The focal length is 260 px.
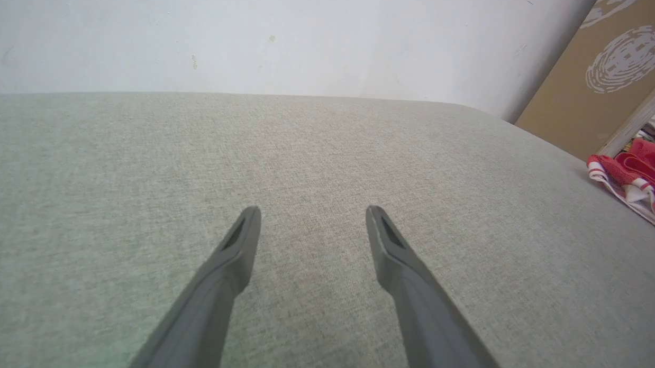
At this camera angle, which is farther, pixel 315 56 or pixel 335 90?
pixel 335 90

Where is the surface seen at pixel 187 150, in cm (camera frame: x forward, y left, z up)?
(18.7, 10.3, 2.4)

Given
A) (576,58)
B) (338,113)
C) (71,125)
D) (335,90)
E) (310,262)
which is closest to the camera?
(310,262)

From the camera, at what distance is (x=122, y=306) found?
0.321 feet

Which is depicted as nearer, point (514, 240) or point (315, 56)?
point (514, 240)

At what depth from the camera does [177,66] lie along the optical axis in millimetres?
384

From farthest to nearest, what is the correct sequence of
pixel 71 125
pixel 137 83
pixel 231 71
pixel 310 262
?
pixel 231 71, pixel 137 83, pixel 71 125, pixel 310 262

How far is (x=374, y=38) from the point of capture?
51.1 centimetres

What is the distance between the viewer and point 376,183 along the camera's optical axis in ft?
0.657

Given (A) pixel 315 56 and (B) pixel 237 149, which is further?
(A) pixel 315 56

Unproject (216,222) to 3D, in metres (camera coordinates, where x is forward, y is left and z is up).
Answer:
(0.138, 0.059, -0.021)

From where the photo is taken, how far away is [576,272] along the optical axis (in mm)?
170

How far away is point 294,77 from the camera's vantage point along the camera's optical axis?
48.7 centimetres

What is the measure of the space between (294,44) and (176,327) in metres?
0.478

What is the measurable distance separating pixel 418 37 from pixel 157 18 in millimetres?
498

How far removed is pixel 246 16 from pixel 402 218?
1.282ft

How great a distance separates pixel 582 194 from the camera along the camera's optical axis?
0.891 ft

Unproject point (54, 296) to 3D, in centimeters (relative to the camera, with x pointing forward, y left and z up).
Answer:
(9.4, 10.5, -4.4)

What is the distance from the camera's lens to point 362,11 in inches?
18.26

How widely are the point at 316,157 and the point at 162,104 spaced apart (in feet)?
0.545

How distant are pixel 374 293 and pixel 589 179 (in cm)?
35.6

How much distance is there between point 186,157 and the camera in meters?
0.179

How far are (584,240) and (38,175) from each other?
0.381 meters
